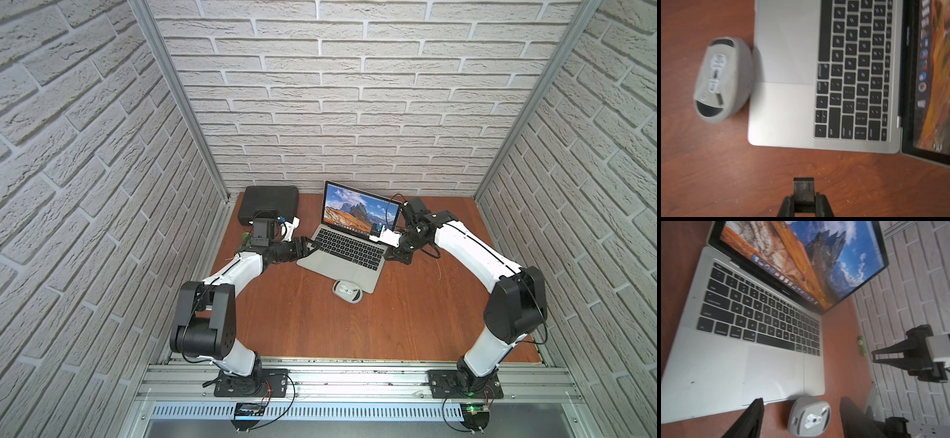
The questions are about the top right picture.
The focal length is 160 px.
the grey-white mouse at [723, 80] longest dimension - 4 in.
far object the laptop at [783, 114] vs the grey-white mouse at [723, 80] - The laptop.
the wireless mouse receiver at [803, 188] camera distance - 3 in.
